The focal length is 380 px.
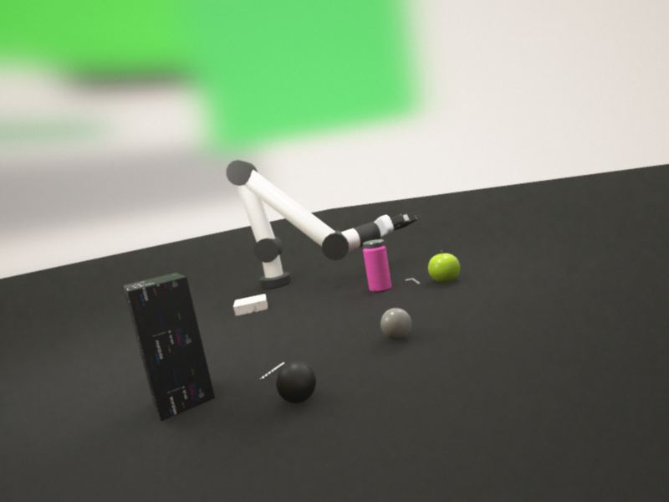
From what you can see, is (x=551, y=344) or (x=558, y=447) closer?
(x=558, y=447)

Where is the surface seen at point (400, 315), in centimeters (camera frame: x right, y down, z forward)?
(11.7, 11.4, 68.3)

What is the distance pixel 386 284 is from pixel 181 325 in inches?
23.15

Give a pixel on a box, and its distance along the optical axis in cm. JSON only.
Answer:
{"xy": [170, 343], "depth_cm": 56.1}

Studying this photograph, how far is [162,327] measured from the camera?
555 mm

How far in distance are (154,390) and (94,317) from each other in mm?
975

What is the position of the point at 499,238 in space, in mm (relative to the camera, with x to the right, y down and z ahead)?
(639, -47, 1483)

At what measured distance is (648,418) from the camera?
1.298ft

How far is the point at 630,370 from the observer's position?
485mm

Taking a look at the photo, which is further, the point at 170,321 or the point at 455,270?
the point at 455,270

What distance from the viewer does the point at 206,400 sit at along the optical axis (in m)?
0.59

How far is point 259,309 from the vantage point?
3.452 ft

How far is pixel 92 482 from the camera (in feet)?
1.47

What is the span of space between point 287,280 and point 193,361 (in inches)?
29.24

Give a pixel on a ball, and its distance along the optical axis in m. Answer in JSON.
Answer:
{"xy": [296, 381], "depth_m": 0.520}

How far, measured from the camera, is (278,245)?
1.30 metres

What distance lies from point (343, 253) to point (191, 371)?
65.2 cm

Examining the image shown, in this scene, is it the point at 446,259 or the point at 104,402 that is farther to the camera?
the point at 446,259

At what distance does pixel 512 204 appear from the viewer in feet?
8.52
